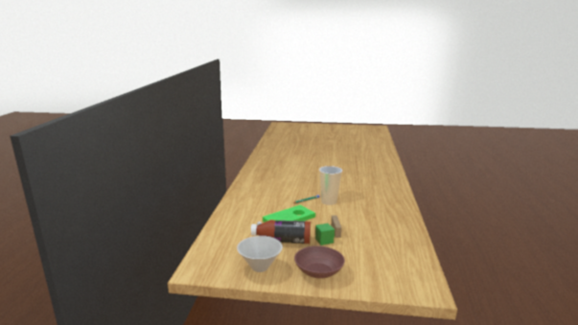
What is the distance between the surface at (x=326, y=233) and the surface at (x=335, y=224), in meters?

0.06

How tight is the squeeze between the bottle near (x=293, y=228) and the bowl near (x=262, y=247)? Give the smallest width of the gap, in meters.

0.05

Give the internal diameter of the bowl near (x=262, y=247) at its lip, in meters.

0.10

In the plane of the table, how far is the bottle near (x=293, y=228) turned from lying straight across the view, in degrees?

4

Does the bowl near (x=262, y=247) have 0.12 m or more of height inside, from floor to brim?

no

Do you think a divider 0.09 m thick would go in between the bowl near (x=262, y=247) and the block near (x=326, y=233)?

yes

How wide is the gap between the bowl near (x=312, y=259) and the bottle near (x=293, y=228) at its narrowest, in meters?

0.05

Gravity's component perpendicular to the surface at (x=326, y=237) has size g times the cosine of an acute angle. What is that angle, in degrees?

90

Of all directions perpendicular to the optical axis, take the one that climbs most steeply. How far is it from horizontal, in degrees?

71

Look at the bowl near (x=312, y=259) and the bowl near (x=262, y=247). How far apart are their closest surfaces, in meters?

0.04

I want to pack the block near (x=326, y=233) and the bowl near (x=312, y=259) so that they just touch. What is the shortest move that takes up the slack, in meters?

0.06

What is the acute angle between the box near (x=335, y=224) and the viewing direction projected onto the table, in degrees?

4

